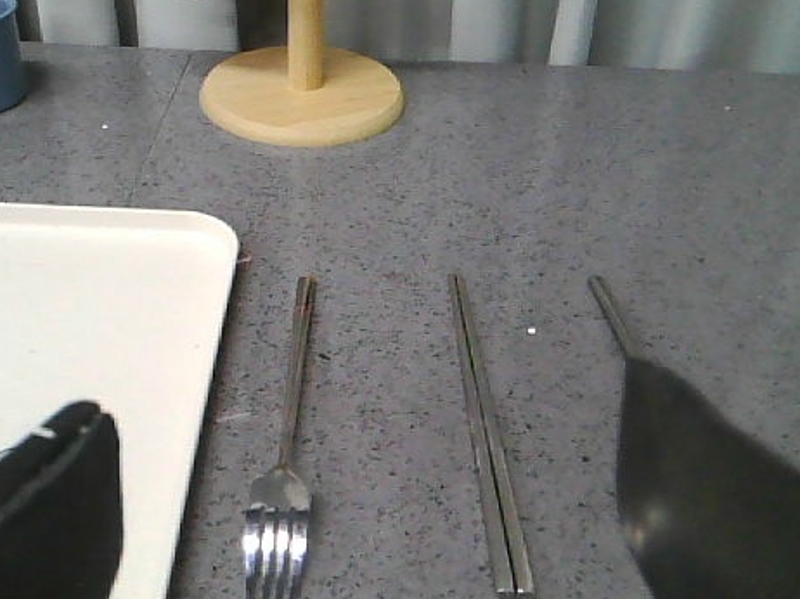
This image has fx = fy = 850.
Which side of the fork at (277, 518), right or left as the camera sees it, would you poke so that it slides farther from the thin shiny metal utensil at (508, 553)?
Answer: right
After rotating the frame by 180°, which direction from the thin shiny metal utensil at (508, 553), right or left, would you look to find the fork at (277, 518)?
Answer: right
